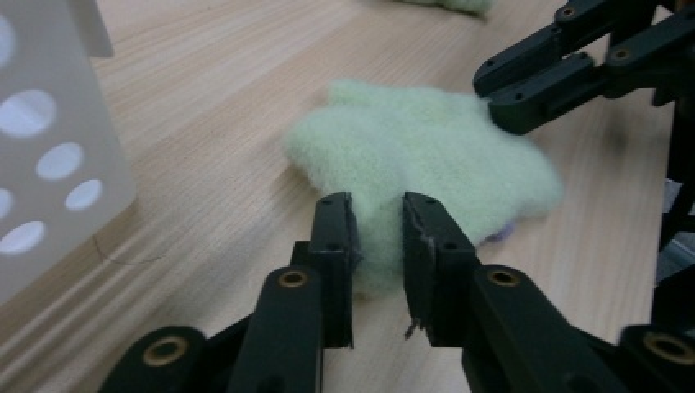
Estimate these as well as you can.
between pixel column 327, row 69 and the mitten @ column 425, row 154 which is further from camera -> pixel column 327, row 69
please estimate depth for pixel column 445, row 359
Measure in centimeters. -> approximately 11.4cm
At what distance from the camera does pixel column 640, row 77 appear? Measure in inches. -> approximately 5.1in
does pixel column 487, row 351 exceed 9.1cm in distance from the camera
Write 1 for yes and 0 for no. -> 0
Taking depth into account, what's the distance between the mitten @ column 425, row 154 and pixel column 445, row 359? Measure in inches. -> approximately 2.6in
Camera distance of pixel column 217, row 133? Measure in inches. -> approximately 5.2in
